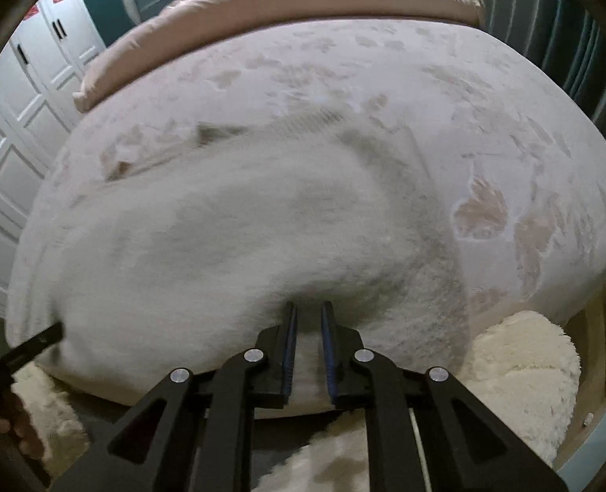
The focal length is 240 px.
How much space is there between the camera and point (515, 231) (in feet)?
0.536

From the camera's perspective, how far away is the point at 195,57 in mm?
492

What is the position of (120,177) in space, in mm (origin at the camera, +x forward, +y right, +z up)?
(279, -276, 104)

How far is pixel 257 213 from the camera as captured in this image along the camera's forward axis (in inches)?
5.87

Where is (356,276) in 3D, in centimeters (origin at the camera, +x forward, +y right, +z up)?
(12.9, 2.9, -1.7)

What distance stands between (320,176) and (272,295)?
0.270 ft

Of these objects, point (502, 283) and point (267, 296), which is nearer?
point (267, 296)

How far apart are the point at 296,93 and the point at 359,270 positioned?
276mm

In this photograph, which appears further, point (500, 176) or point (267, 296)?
point (500, 176)

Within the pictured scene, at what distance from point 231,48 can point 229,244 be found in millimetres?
629

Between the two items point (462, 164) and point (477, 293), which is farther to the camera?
point (462, 164)

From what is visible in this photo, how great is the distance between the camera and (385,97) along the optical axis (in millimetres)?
264

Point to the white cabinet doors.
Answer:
(40, 61)

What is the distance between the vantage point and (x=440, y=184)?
0.194 metres

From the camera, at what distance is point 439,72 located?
299 mm

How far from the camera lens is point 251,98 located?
297 mm

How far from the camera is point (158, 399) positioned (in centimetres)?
5.5

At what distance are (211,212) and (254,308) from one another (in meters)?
0.070
